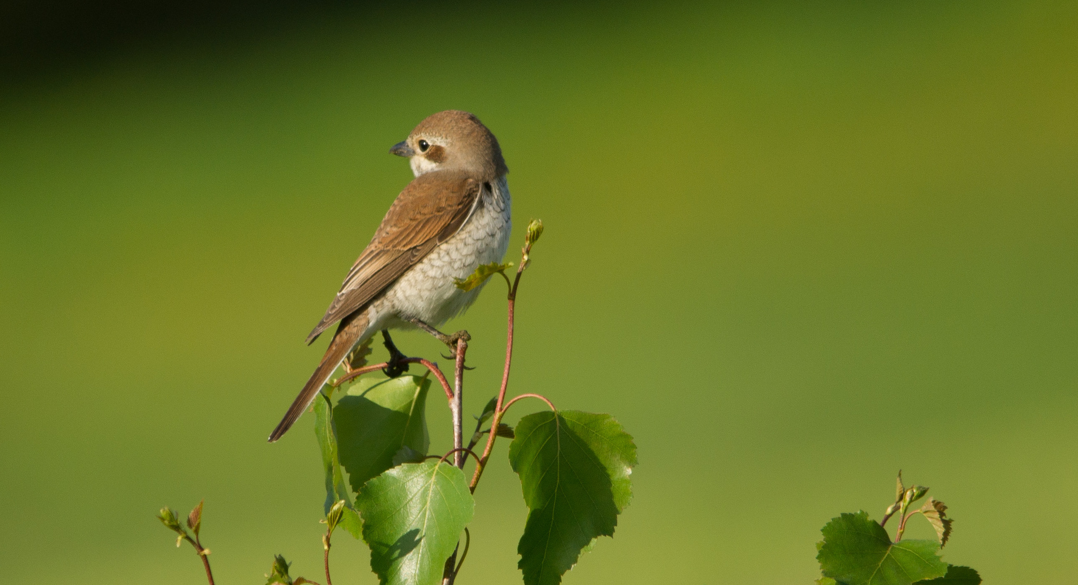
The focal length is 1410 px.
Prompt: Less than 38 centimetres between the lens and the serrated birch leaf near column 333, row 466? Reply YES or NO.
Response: NO

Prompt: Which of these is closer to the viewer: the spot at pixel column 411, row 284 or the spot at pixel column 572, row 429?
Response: the spot at pixel column 572, row 429

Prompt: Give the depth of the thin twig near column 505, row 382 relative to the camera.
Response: 56.7 centimetres

